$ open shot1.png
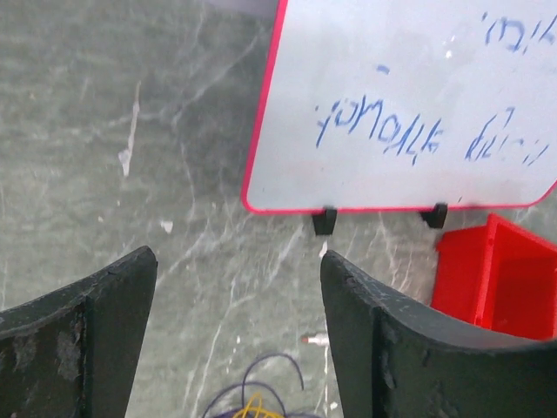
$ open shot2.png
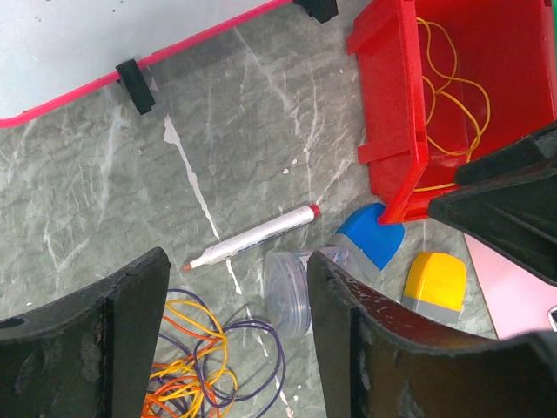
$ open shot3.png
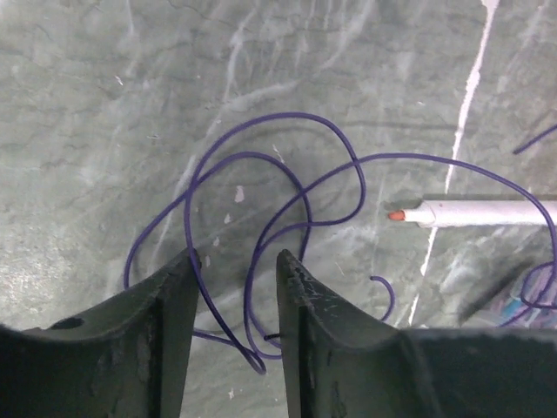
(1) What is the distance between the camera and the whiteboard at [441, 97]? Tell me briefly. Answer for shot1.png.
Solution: The range from the camera to the whiteboard at [441, 97] is 35.7 centimeters.
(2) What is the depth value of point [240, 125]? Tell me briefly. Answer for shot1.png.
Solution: The estimated depth of point [240, 125] from the camera is 42.6 centimeters.
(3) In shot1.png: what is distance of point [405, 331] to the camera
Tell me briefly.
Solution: The depth of point [405, 331] is 7.3 centimeters.
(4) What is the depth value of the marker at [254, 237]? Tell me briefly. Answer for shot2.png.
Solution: From where the picture was taken, the marker at [254, 237] is about 27.9 centimeters away.
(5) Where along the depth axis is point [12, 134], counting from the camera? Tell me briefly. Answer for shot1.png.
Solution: From where the picture was taken, point [12, 134] is about 33.3 centimeters away.
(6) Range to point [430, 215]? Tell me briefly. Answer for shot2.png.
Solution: Point [430, 215] appears at a camera distance of 24.0 centimeters.
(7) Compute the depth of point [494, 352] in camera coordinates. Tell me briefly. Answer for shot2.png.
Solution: Measured from the camera, point [494, 352] is 4.2 centimeters away.
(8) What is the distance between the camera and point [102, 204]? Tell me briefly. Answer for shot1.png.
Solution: The distance from the camera to point [102, 204] is 35.3 centimeters.
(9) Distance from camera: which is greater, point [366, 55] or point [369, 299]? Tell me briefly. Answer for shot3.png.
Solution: Comparing point [366, 55] with point [369, 299], the object at greater depth is point [369, 299].
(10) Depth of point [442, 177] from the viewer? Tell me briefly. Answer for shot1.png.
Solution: The distance between the lens and point [442, 177] is 43.3 centimeters.
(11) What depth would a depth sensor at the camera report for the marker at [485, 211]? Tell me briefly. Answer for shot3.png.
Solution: The marker at [485, 211] lies at roughly 18.4 centimeters from the camera.
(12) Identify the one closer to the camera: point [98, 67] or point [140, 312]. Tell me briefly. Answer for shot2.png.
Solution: For point [98, 67] versus point [140, 312], closer to the camera is point [140, 312].
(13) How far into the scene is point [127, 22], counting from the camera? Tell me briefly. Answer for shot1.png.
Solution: From where the picture was taken, point [127, 22] is about 39.8 centimeters away.
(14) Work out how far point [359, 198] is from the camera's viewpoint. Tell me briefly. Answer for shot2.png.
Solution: The depth of point [359, 198] is 31.5 centimeters.
